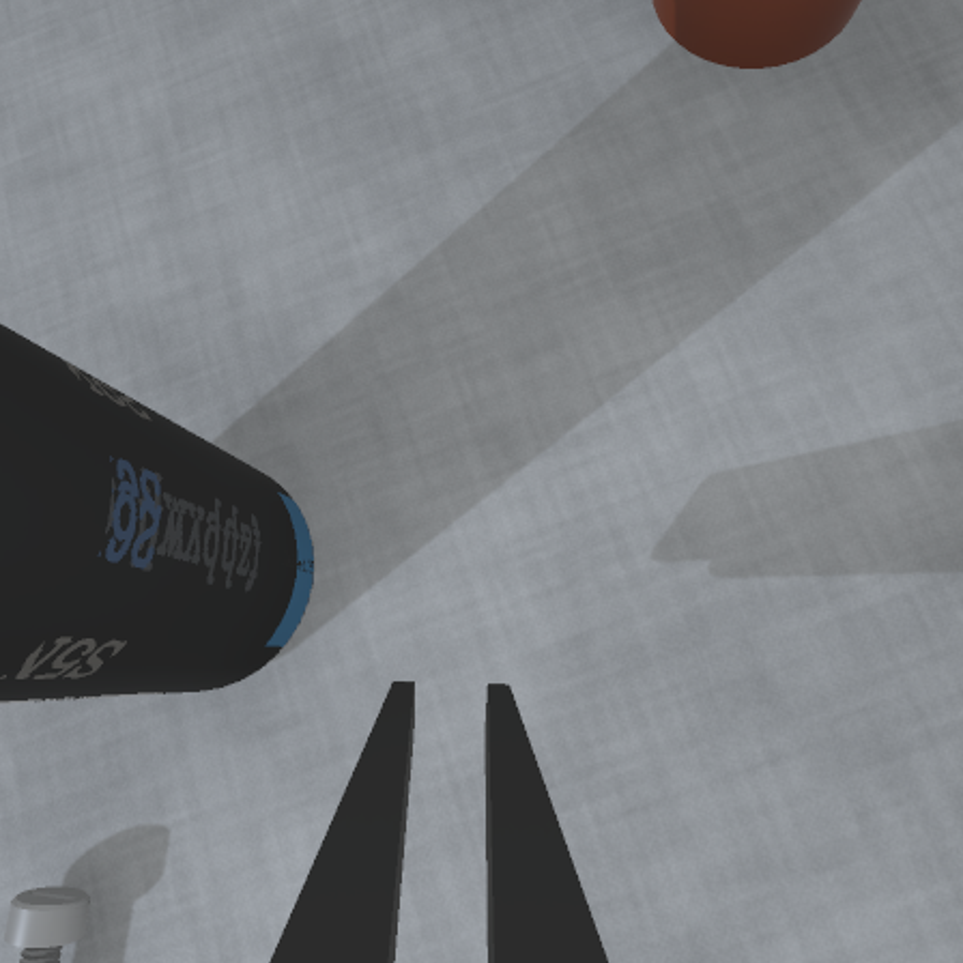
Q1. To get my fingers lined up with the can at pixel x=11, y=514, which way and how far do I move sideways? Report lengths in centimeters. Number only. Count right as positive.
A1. -4.7

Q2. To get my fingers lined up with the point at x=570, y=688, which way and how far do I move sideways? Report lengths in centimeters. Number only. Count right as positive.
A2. 2.5

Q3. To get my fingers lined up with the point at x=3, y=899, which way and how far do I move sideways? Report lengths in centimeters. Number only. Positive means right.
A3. -10.1

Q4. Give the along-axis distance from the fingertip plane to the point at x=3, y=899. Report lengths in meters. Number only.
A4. 0.009

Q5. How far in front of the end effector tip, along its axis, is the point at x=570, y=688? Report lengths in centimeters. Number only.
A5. 2.5

